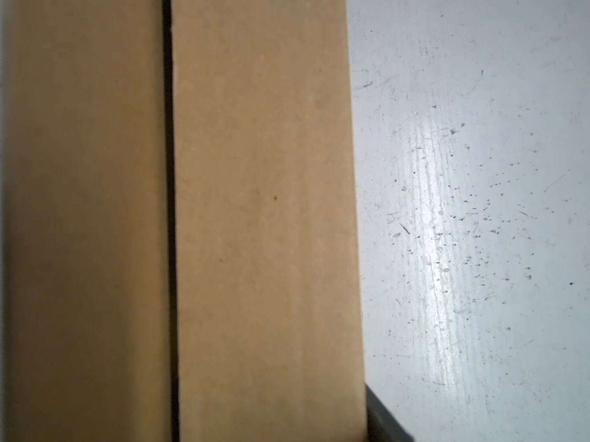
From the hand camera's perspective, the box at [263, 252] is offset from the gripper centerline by 5 centimetres up.
